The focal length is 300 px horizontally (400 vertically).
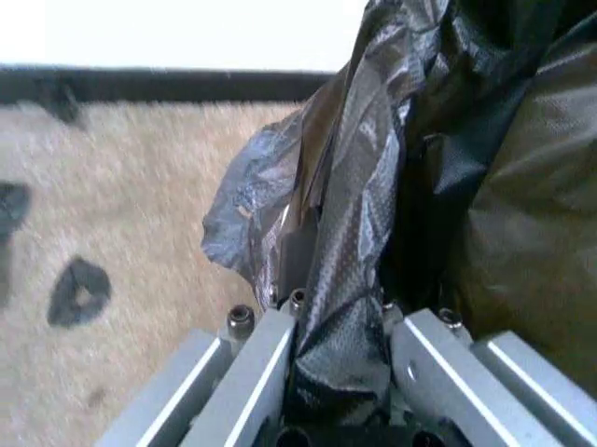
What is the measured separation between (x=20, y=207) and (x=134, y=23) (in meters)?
0.223

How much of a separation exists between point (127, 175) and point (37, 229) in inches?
4.43

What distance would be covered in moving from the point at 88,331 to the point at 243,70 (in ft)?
1.072

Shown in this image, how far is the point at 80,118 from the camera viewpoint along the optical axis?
0.420 m

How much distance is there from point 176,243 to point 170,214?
0.033 m

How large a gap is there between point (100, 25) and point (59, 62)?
77 millimetres

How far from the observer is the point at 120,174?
41.4cm

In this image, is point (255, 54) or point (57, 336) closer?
point (57, 336)

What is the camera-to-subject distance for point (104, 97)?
425mm

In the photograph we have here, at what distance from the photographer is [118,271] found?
0.380 meters

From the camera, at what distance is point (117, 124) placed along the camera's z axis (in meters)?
0.431

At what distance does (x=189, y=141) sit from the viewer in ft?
1.478

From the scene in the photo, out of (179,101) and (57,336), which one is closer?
(57,336)

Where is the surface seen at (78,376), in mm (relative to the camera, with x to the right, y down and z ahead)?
(-247, 128, 339)

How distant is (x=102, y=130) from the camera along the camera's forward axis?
0.424 m

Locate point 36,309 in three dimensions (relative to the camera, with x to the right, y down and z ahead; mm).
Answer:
(-303, 73, 348)

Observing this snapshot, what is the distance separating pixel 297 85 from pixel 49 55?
0.327m

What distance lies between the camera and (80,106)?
423mm

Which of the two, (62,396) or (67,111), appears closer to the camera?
(62,396)

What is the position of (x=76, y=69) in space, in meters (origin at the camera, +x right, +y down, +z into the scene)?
(-0.288, -0.154, 0.391)

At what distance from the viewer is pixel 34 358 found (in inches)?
13.17
